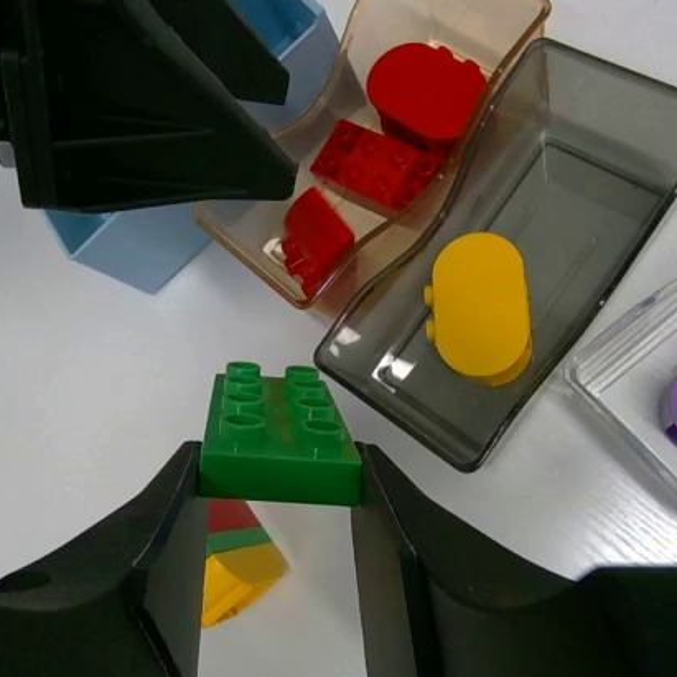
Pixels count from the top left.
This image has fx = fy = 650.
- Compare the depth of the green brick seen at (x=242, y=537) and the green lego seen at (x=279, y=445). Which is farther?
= green brick
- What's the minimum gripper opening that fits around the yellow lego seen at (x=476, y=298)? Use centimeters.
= 3.8
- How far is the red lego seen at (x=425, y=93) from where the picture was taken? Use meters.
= 0.301
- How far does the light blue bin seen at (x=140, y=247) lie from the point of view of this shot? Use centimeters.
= 33.9
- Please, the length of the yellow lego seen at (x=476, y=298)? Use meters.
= 0.064
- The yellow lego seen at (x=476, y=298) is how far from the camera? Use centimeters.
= 27.5
